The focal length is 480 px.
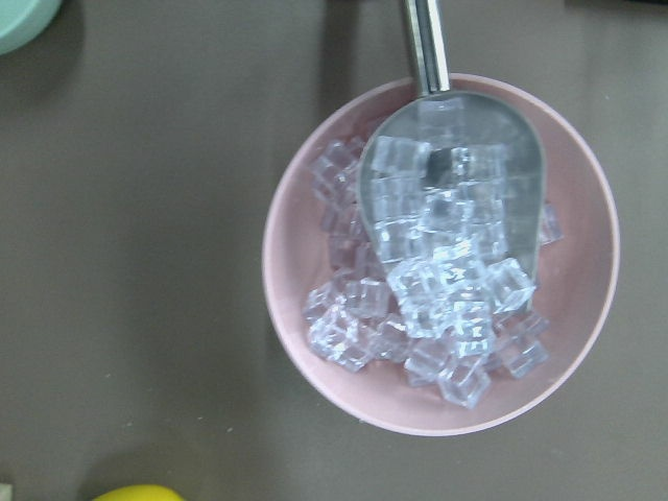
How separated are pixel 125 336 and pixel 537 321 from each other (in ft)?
0.942

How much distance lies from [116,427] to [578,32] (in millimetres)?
456

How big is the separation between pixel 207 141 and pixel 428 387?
0.754 ft

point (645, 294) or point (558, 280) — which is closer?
point (558, 280)

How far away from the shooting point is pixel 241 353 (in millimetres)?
361

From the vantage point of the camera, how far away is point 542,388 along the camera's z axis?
0.282 metres

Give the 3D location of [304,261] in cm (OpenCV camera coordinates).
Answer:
(-2.1, 0.8, 32.3)

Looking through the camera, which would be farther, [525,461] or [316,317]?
[525,461]

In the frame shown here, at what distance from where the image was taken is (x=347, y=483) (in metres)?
0.373

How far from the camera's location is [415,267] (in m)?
0.277

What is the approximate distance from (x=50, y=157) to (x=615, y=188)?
42.1cm

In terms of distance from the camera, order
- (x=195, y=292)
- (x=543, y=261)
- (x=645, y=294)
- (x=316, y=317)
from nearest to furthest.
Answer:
(x=316, y=317), (x=543, y=261), (x=195, y=292), (x=645, y=294)

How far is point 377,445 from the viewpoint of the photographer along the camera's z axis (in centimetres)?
37.3

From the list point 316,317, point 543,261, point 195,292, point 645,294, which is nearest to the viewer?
point 316,317

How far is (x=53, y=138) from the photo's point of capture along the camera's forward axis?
1.122 feet

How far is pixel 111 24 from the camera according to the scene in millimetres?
341

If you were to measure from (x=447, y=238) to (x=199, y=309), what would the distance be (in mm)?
189

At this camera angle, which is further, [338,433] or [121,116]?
[338,433]

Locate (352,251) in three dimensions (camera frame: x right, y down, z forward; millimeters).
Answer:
(12, 1, 333)

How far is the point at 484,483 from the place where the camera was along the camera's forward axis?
381mm

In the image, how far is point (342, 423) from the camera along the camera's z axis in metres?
0.370

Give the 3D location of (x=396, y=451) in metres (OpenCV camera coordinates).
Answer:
(0.047, 0.157, 0.374)

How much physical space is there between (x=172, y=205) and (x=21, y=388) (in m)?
0.174
